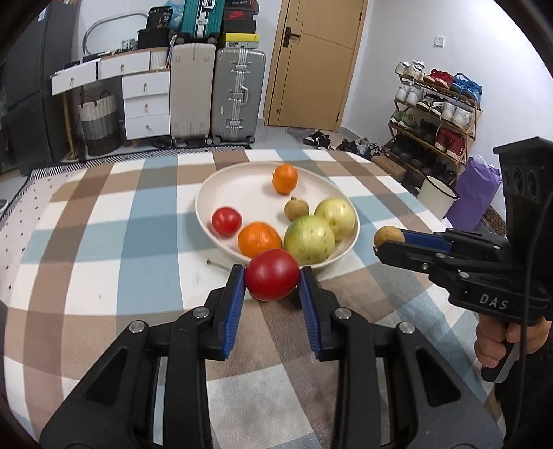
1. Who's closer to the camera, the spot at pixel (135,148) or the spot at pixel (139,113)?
The spot at pixel (139,113).
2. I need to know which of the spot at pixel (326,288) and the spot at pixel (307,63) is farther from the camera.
The spot at pixel (307,63).
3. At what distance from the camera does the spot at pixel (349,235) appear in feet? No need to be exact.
1 ft.
